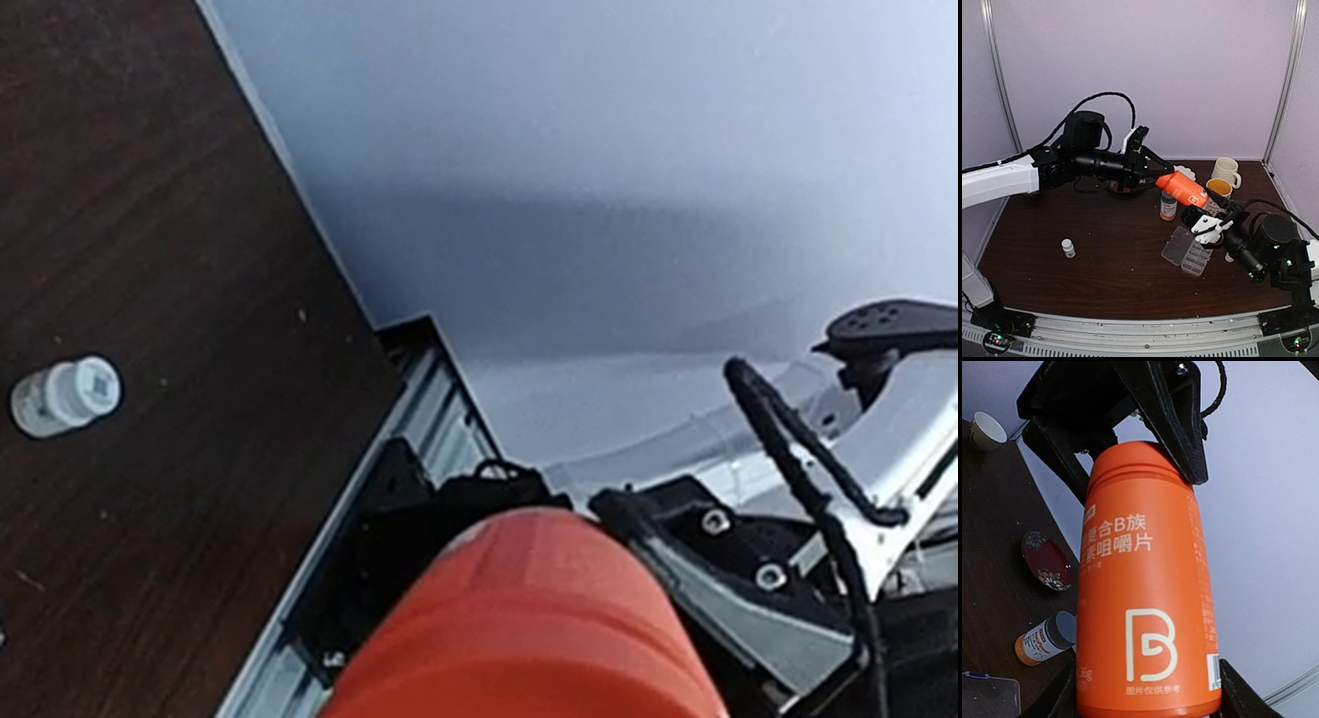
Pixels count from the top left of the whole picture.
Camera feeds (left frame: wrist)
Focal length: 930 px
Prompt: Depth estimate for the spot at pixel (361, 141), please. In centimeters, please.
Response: about 69 cm

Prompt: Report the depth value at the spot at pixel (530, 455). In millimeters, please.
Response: about 807 mm

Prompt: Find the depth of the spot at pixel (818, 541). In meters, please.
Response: about 0.36 m

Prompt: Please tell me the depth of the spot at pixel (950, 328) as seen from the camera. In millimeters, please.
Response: about 476 mm

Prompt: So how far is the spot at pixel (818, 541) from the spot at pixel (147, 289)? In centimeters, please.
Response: about 37 cm

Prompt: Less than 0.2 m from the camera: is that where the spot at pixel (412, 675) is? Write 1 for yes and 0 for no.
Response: 1

